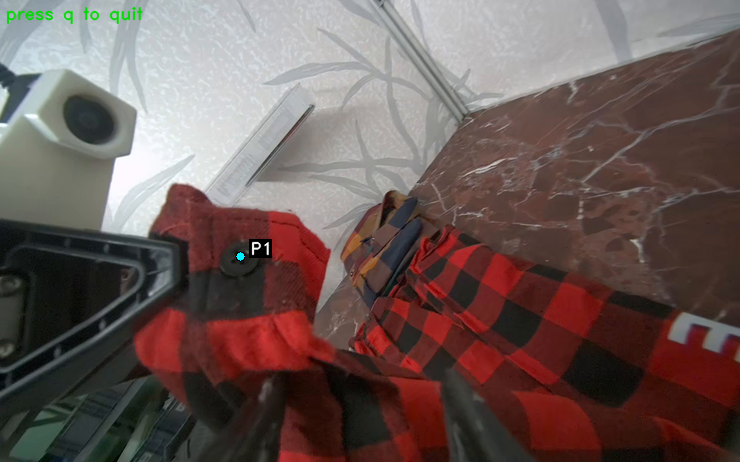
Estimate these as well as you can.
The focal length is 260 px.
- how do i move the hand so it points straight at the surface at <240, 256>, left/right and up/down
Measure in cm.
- Left: 4.0 centimetres; up: 4.0 centimetres
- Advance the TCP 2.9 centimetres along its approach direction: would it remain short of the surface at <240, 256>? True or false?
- False
